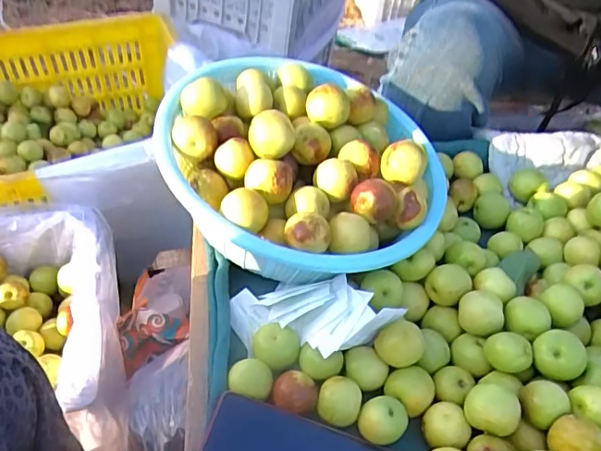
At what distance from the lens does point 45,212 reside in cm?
67.6

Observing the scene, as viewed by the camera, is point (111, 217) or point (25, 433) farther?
point (111, 217)

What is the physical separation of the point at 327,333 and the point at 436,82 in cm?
34.5

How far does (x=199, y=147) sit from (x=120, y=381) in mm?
342

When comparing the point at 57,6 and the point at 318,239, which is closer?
the point at 318,239

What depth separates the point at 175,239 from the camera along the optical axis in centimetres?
78.4

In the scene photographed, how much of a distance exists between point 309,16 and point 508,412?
83.9cm

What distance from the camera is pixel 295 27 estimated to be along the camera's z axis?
975mm

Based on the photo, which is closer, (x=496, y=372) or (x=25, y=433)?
(x=25, y=433)

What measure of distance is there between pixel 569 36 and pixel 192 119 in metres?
0.650

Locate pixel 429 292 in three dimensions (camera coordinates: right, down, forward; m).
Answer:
(0.113, 0.059, 0.456)

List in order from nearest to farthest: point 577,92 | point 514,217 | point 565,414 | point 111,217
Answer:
point 565,414, point 514,217, point 111,217, point 577,92

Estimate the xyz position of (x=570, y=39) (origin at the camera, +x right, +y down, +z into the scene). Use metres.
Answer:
(0.407, -0.280, 0.802)

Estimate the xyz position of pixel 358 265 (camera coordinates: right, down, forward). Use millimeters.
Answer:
(45, 32, 410)

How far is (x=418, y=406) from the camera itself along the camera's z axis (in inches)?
15.54

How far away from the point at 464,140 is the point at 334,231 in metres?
0.309

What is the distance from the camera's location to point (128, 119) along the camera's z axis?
1.012 m

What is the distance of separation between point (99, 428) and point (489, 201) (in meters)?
0.488

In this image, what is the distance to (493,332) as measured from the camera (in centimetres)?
42.0

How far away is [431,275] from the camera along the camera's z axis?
457mm

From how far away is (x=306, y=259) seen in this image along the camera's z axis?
401mm

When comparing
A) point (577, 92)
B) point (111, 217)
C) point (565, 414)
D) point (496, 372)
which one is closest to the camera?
point (565, 414)

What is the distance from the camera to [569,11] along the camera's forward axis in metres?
0.791
